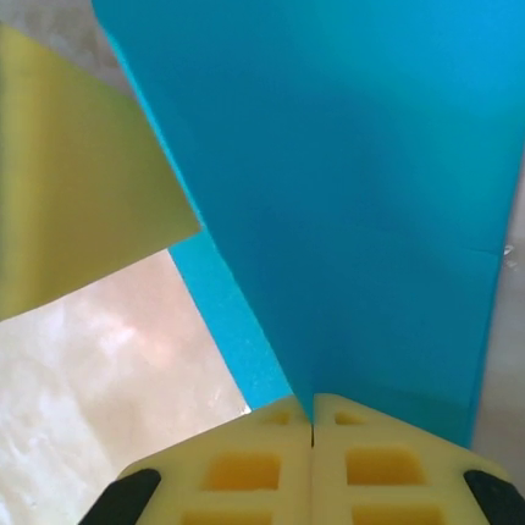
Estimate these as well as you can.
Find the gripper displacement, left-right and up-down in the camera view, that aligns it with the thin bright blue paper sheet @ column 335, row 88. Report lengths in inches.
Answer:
right by 0.2 inches and up by 2.2 inches
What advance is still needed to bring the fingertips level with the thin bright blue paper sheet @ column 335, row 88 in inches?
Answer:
~1.7 inches
